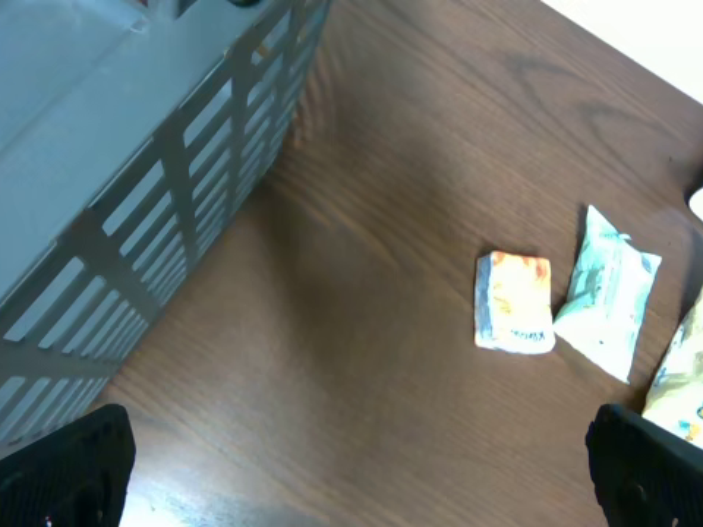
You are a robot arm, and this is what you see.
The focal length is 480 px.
z offset point <659, 224> from point <186, 453> = 0.136 m.
point <88, 233>-to-point <539, 413> depth gap = 0.250 m.
point <652, 248> camera range = 0.436 m.
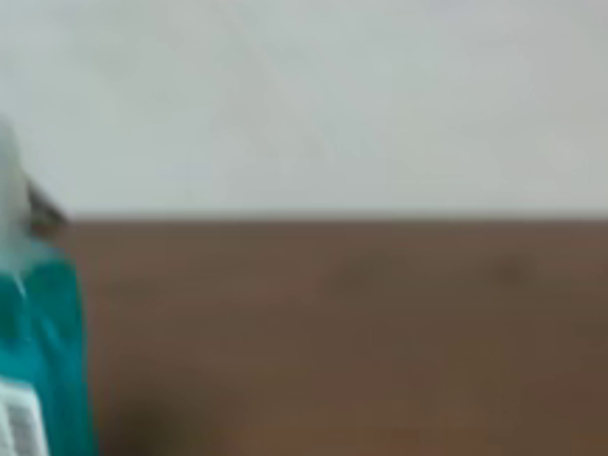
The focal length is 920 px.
z offset point <159, 108> from point <333, 358> = 0.136 m.
point <178, 446>-to-point <530, 40> depth gap = 0.181 m.
point <85, 159> camera range = 0.620 m.
